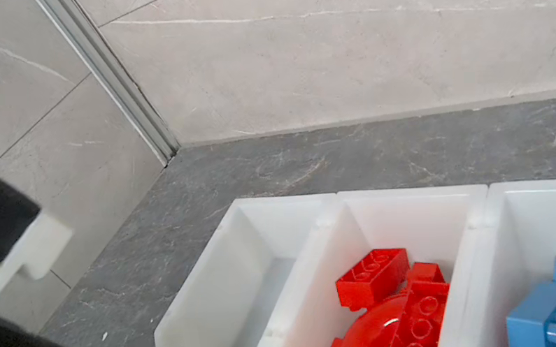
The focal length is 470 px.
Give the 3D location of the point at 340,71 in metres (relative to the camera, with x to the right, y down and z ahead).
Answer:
(0.080, -0.123, 0.598)

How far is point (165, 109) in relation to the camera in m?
0.841

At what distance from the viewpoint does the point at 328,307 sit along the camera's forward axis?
0.344 metres

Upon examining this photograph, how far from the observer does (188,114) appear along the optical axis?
2.667 ft

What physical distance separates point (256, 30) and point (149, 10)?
0.183 meters

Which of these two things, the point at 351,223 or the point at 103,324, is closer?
the point at 351,223

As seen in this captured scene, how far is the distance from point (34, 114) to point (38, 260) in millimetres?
592

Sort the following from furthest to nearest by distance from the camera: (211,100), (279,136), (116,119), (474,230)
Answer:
(116,119) → (211,100) → (279,136) → (474,230)

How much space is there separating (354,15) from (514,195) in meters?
0.309

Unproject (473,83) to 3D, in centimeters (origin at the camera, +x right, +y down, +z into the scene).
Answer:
(21.9, -9.5, 52.1)

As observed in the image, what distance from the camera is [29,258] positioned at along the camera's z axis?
22.1 centimetres

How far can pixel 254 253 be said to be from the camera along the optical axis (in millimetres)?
466

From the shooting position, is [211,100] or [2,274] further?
[211,100]

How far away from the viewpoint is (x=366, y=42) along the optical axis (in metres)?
0.553

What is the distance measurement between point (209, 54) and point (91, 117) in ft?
0.826

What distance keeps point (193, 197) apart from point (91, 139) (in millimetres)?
241

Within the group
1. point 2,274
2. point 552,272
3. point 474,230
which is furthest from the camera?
point 552,272

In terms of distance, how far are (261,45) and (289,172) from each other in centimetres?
16.8

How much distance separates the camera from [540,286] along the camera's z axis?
11.44 inches

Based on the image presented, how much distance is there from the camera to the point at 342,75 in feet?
1.972

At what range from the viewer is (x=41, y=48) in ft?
2.463

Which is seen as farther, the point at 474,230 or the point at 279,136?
the point at 279,136

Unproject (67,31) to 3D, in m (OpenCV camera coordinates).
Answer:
(-0.342, -0.218, 0.772)
